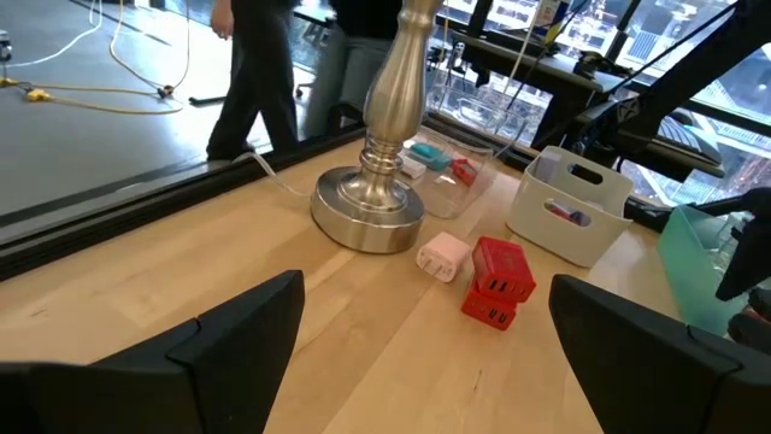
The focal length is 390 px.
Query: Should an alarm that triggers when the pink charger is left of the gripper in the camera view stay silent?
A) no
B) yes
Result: B) yes
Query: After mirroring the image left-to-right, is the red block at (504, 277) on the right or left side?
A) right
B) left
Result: B) left
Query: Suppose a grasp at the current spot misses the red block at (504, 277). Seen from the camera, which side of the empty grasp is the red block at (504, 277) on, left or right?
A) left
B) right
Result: B) right
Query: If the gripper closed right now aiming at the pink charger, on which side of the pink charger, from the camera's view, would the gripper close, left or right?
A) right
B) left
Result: B) left
